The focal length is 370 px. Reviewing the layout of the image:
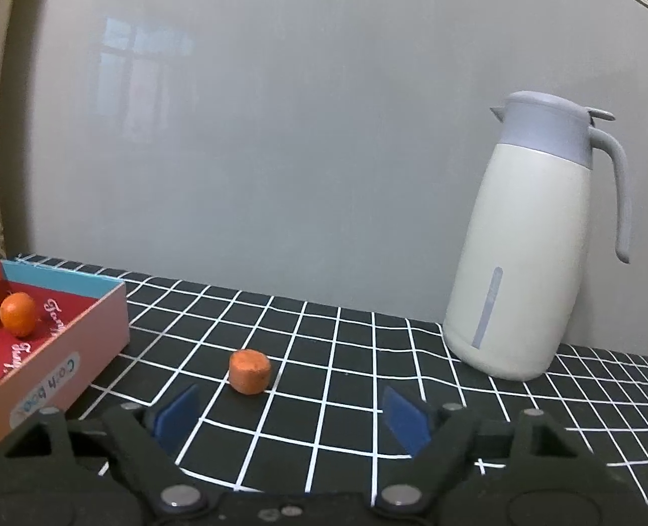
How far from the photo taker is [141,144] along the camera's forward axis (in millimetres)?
441

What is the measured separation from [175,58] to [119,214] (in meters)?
0.231

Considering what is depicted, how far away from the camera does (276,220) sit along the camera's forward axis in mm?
444

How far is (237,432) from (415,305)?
0.287m

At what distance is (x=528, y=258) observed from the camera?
0.942ft

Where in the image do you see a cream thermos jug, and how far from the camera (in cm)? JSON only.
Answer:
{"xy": [527, 240], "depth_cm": 28.5}

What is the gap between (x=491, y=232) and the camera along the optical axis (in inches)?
12.18

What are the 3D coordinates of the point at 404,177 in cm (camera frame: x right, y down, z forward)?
(9.2, -9.8, 41.3)

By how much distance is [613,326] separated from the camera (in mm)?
414

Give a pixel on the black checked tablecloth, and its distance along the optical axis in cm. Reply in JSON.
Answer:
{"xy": [351, 360], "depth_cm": 32.5}

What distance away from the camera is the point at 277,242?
45.1 centimetres

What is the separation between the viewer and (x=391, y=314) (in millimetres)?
451

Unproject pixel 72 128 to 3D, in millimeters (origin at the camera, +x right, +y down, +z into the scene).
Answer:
(-373, -216, 447)

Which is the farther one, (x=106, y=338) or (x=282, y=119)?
(x=282, y=119)

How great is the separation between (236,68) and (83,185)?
0.943 feet

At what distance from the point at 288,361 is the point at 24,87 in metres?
0.635

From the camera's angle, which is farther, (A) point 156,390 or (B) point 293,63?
(B) point 293,63

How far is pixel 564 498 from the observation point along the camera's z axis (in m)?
0.046

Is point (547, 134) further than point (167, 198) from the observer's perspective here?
No
